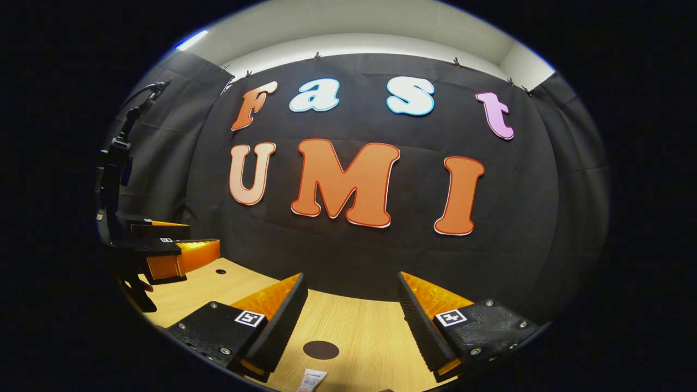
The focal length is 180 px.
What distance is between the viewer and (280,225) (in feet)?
1.888

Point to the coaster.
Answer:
(321, 349)

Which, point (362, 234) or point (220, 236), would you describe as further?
point (220, 236)

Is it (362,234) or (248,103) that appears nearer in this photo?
(362,234)

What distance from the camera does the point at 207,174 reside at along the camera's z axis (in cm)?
66.3

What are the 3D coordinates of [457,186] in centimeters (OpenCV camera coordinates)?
(32.6, -5.0, 45.7)

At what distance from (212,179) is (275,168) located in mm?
408

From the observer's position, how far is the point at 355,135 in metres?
0.536

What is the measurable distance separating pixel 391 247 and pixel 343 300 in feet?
0.947

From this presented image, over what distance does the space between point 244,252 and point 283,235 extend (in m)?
0.241

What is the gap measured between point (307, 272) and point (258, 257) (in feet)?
0.711

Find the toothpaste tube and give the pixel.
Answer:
(307,380)

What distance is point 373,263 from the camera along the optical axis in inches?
20.42

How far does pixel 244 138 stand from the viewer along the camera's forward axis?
0.625m

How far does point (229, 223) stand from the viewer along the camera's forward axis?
2.057ft

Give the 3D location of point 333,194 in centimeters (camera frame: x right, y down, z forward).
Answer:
(-4.8, -2.3, 52.2)

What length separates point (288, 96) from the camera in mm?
609

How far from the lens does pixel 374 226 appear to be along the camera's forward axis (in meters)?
0.505

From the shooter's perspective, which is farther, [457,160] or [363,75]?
[363,75]
